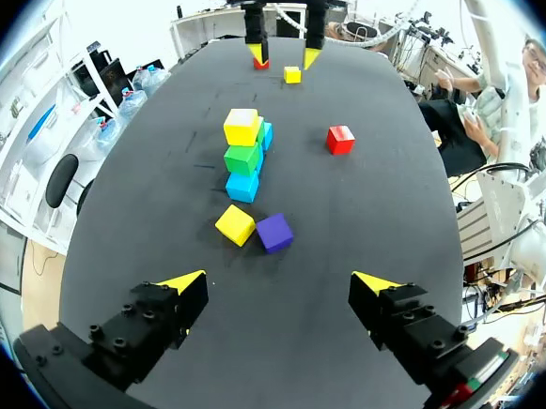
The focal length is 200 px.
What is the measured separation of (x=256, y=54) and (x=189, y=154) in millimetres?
181

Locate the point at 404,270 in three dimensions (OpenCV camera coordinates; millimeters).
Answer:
(165, 84, 199)

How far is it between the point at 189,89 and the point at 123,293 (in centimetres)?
44.0

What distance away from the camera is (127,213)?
0.247 metres

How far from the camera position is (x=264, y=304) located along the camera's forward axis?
0.637 ft

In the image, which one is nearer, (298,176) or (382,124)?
(298,176)

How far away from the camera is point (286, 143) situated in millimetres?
290

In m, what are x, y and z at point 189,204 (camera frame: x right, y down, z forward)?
(-0.113, 0.000, 0.250)

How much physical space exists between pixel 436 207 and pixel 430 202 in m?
0.014

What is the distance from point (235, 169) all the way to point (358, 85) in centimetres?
37.3

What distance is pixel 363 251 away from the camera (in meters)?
0.214

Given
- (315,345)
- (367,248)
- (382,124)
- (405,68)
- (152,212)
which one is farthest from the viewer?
(405,68)

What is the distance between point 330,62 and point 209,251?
0.552m

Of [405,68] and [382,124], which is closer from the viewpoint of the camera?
[382,124]

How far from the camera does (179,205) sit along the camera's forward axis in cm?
25.0

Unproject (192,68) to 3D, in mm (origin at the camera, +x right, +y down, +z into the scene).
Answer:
(-241, -398, 446)

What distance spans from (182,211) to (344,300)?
0.751 ft

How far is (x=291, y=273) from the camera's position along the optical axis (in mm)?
208

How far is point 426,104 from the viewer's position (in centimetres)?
71.3

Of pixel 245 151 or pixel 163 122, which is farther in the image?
pixel 163 122

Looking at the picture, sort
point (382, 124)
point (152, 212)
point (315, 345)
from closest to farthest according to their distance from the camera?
point (315, 345), point (152, 212), point (382, 124)

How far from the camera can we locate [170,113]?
0.345 metres

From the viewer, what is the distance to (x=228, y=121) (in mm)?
189
